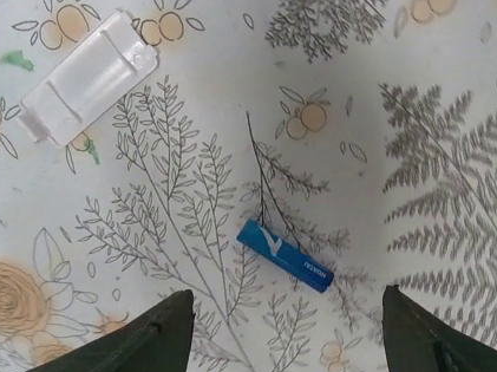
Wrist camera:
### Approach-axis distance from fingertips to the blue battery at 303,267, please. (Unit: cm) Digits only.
3.5

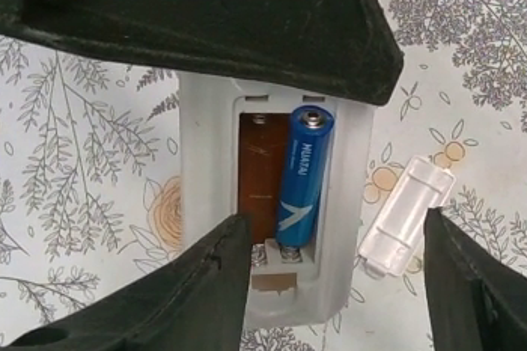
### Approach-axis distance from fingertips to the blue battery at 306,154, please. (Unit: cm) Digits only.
0.9

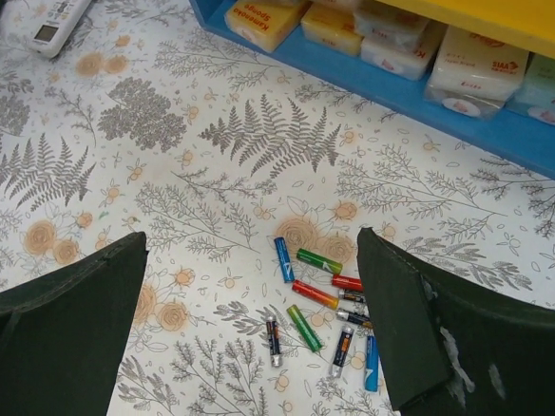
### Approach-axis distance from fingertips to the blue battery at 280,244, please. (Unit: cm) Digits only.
11.0

